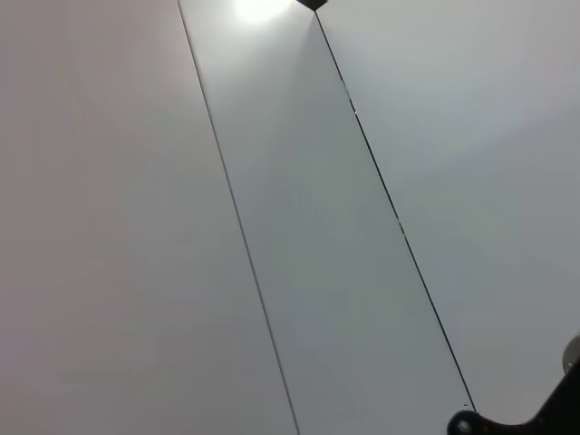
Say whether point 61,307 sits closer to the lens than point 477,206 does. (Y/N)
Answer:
Y
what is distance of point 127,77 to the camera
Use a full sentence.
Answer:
Relative to the camera, point 127,77 sits at a depth of 21.2 in.
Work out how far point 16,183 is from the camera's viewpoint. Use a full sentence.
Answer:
The estimated depth of point 16,183 from the camera is 15.6 in.
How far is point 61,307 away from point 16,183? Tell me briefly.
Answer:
Straight-line distance, point 61,307 to point 16,183: 3.7 in.
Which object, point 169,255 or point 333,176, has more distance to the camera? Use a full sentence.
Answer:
Depth comparison of point 169,255 and point 333,176: the farther is point 333,176.
